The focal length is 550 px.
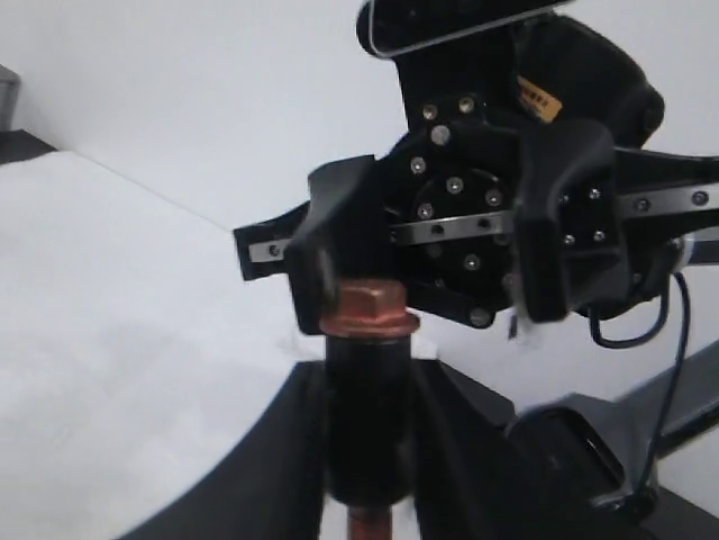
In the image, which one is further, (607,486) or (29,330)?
(29,330)

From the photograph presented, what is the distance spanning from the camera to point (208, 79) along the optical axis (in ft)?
2.202

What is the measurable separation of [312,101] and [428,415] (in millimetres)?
597

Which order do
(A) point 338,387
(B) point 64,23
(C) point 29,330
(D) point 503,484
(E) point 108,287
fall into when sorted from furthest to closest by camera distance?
(B) point 64,23 → (E) point 108,287 → (C) point 29,330 → (A) point 338,387 → (D) point 503,484

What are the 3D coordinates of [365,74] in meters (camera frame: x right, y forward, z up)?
(0.016, 0.623, 0.198)

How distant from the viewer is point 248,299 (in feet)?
2.237

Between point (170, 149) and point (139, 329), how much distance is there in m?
0.275

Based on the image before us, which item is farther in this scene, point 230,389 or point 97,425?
point 230,389

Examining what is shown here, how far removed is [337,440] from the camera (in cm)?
10.7

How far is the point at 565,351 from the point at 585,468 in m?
0.352

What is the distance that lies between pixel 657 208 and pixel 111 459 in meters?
0.401

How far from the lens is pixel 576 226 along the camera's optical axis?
173 millimetres

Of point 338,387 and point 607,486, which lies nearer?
point 338,387

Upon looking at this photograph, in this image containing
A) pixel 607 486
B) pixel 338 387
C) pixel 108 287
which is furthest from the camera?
pixel 108 287

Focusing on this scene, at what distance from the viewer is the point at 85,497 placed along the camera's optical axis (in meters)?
0.380

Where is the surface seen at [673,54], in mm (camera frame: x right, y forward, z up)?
(320, 552, 194)

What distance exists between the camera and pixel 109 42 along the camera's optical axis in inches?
26.92

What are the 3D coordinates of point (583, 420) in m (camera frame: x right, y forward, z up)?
(0.179, 0.429, -0.132)

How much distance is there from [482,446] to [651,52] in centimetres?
59.5

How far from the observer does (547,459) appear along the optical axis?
421 mm

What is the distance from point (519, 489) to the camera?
0.070 metres

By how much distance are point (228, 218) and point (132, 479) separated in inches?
15.50

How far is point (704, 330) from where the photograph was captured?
666 mm
